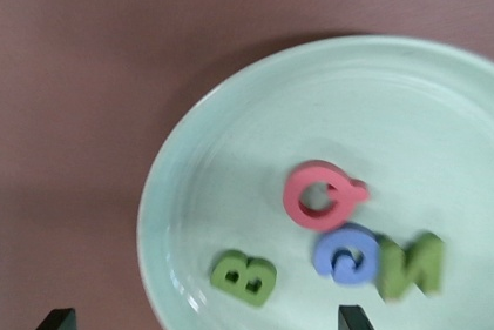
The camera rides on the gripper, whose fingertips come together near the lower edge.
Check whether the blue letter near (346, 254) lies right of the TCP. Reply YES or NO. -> YES
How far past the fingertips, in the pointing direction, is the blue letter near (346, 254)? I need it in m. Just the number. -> 0.052
